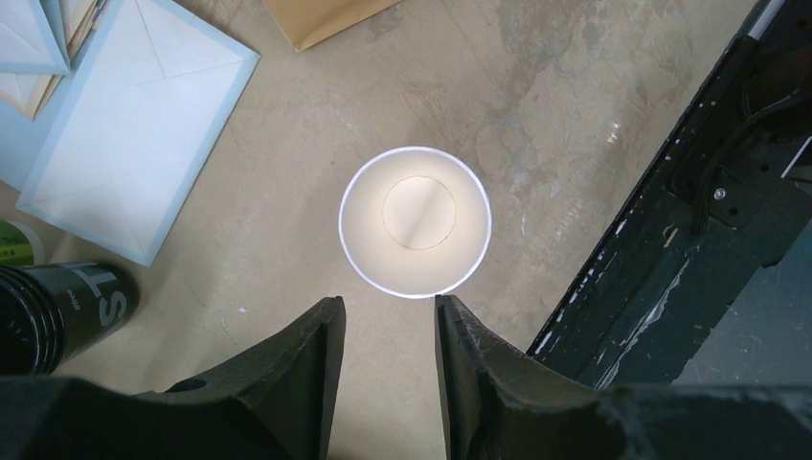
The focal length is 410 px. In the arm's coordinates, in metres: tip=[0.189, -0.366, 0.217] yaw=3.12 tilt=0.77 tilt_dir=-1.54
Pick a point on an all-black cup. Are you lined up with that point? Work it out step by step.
All-black cup: pixel (69, 302)
Where the gripper would land if it went straight down: (414, 249)
Error right in the image ≈ -0.235 m
Error up in the image ≈ -0.031 m
Image right, in the arm's axes = (cos(yaw), sin(yaw)) = (cos(3.12), sin(3.12)) = (-1.000, 0.022)
Image up, in the arm's axes = (-sin(yaw), cos(yaw)) = (-0.022, -1.000)
Move = error right × image right + error up × image up = -0.235 × (-1.000, 0.022) + (-0.031) × (-0.022, -1.000) = (0.236, 0.026) m
Target = tip + move = (0.189, -0.366) + (0.236, 0.026) = (0.425, -0.340) m
Length of the move = √(0.236² + 0.026²) = 0.237 m
Lined up (within 0.02 m)? 0.237 ≥ 0.02, so no
